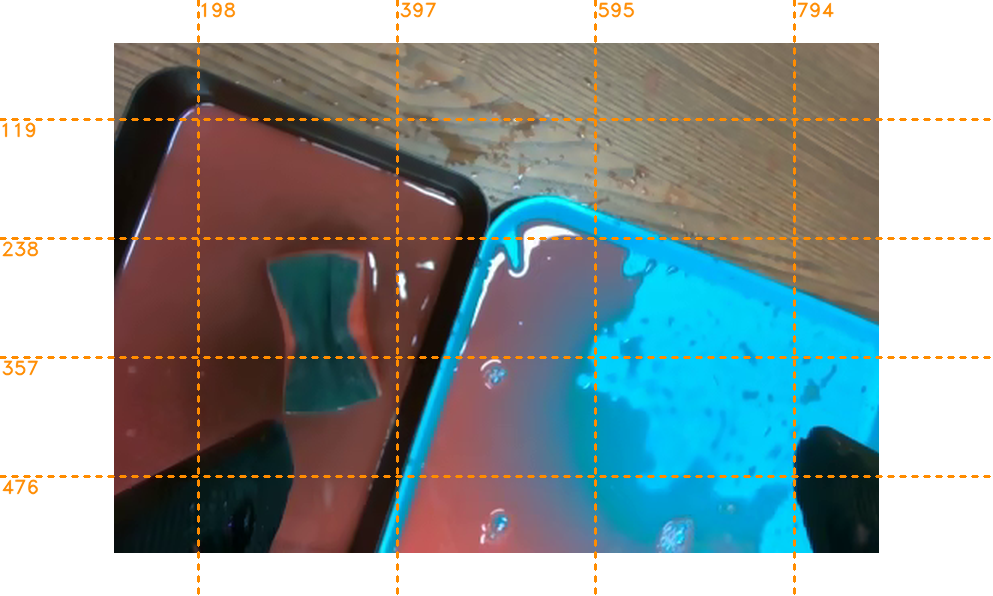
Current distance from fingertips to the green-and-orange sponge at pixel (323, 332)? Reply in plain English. It's 235 mm.
